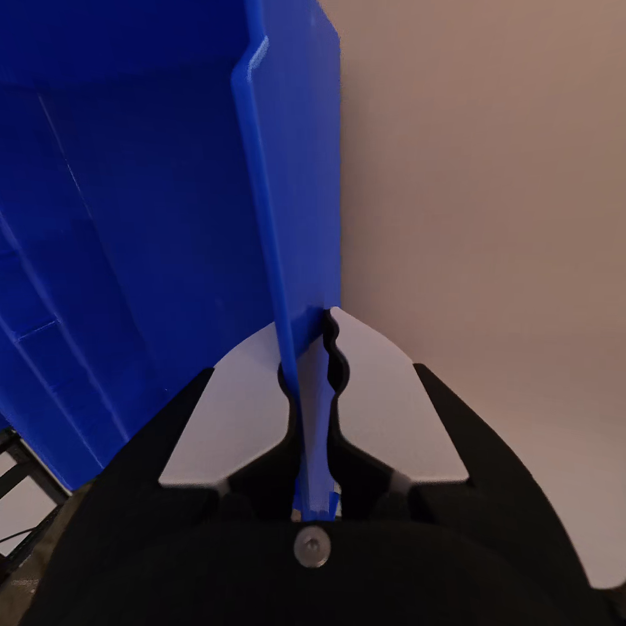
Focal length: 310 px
Looking at this photo, what's the depth of the spot at pixel (621, 482) (cm)?
21.5 cm or so.
Distance from the spot at pixel (621, 482) to the spot at pixel (239, 93) (cm)?
About 33.2 cm, straight-line.
I want to know how far the spot at pixel (239, 93) is from the camera. Give it in cm.
Close to 6.6 cm.
Which object, the spot at pixel (314, 171) or the spot at pixel (297, 458), has more distance to the camera?
The more distant is the spot at pixel (314, 171).
Would you say the spot at pixel (503, 172) is behind the spot at pixel (337, 403), depth-wise, from the camera's view?
yes
How far does the spot at pixel (253, 490) lie from the point of view of this shot (cm)?
About 6.6 cm from the camera.
